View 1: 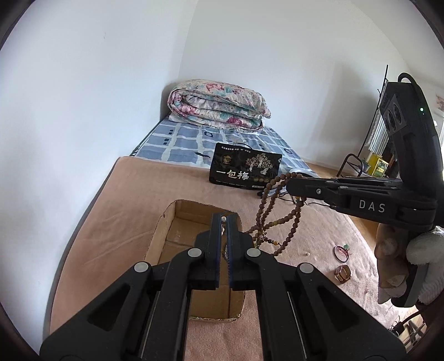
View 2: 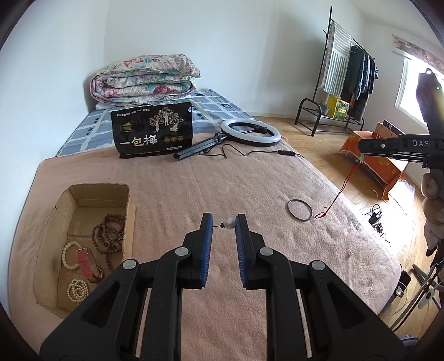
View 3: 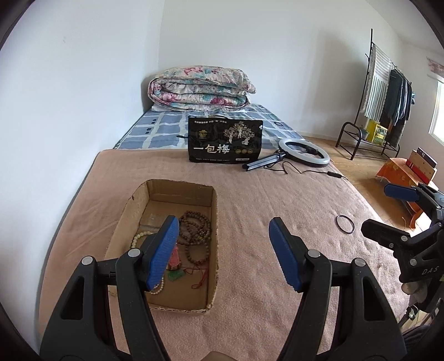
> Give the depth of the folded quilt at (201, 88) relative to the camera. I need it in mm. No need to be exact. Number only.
1052
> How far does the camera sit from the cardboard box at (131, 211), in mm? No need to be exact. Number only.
304
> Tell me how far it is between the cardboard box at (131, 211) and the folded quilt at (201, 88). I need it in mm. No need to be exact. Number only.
1000
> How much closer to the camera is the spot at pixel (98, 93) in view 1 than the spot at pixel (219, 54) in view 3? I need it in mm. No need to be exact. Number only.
976
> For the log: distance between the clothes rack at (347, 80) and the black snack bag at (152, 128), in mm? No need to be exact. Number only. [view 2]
2378
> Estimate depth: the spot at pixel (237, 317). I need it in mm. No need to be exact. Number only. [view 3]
203
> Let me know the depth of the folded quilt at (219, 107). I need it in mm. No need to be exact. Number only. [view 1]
1137
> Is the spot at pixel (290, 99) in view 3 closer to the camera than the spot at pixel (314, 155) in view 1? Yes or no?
Yes.
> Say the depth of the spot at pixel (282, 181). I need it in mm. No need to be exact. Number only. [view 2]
464
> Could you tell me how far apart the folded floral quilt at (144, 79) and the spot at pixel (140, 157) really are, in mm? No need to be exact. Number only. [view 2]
735
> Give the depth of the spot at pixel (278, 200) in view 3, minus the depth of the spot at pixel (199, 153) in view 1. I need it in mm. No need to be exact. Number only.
-340
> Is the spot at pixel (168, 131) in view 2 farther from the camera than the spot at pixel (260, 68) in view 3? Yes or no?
No.
